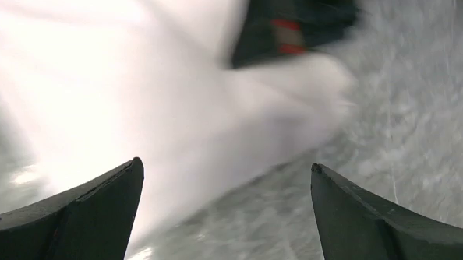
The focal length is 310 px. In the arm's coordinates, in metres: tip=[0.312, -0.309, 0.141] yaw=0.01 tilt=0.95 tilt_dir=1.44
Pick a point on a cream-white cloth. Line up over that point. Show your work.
Cream-white cloth: at (111, 44)
Where the gripper would land: (206, 159)
Offset right in the image ≈ -0.082 m
Offset up in the image ≈ 0.097 m
Image right, in the arm's axes = (cos(yaw), sin(yaw)) = (cos(0.01), sin(0.01)) = (1.000, 0.010)
Image up, in the arm's axes = (-sin(yaw), cos(yaw)) = (-0.010, 1.000)
Move = offset right · image right + offset up · image up = -0.082 · (1.000, 0.010) + 0.097 · (-0.010, 1.000) = (-0.083, 0.096) m
New position = tip + move = (0.312, -0.309) + (-0.083, 0.096) = (0.229, -0.213) m
Length of the move = √((-0.083)² + 0.096²) = 0.127 m
Lined up already (within 0.02 m)? 0.127 ≥ 0.02, so no
